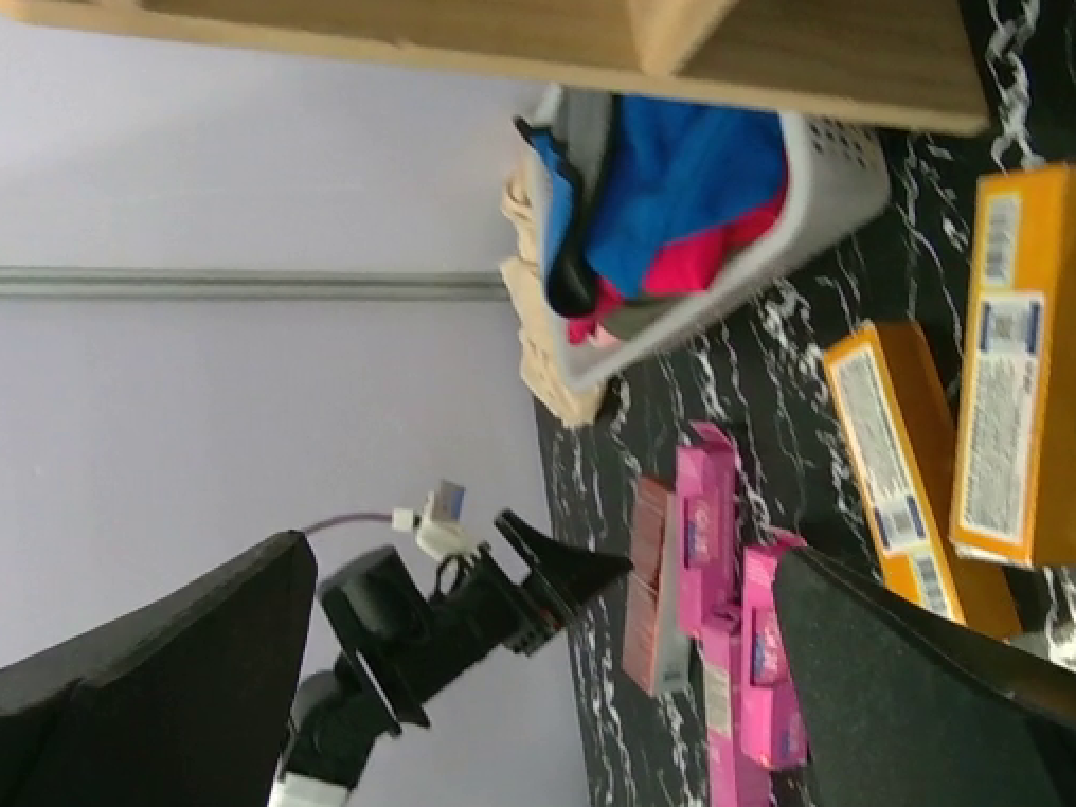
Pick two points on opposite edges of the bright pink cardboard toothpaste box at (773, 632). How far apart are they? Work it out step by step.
Real size ≈ 16.5 cm
Edge pixels: (773, 545), (773, 769)
Size in the image = 769 - 545 = 224 px
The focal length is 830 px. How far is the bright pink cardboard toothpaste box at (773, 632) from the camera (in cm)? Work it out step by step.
Depth = focal length * real size / size in the image = 830 * 16.5 / 224 = 61.1 cm
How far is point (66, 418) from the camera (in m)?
0.937
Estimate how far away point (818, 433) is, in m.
0.585
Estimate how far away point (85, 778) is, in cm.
7.6
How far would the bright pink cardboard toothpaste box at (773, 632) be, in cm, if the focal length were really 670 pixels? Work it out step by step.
Depth = focal length * real size / size in the image = 670 * 16.5 / 224 = 49.4 cm
